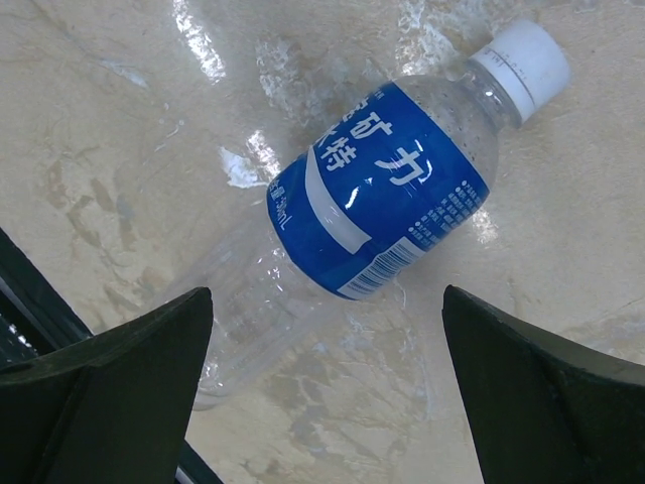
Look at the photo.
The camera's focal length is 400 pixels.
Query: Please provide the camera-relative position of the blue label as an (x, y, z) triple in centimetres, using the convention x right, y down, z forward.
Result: (1.8, -2.1, 13.5)
